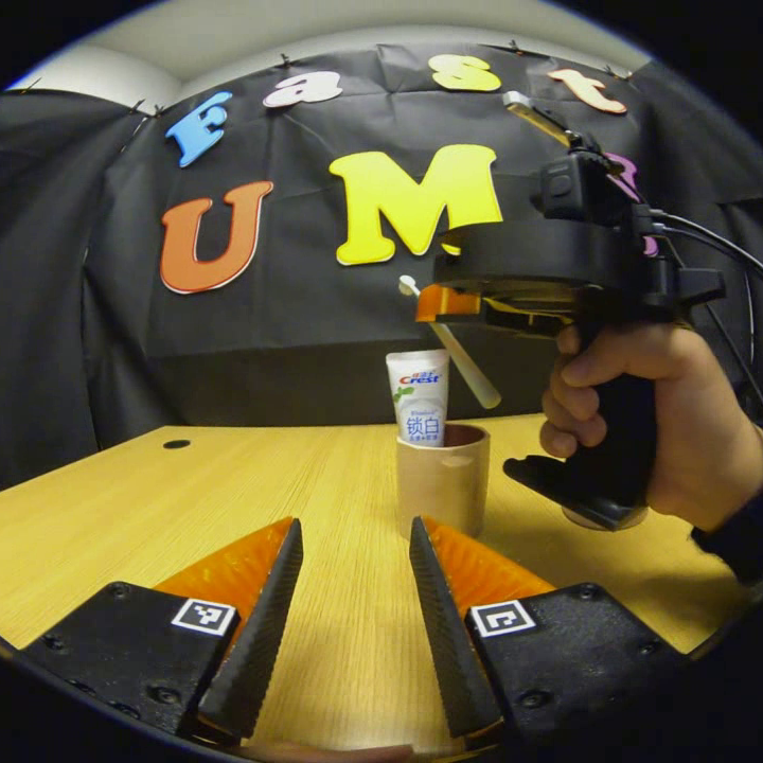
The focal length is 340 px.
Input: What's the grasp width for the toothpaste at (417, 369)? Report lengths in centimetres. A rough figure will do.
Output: 4 centimetres.
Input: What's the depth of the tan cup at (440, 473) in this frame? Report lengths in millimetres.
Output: 224 millimetres.
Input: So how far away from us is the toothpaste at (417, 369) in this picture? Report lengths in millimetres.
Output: 228 millimetres.
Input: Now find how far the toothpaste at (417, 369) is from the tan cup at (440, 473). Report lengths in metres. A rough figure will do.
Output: 0.08 metres.
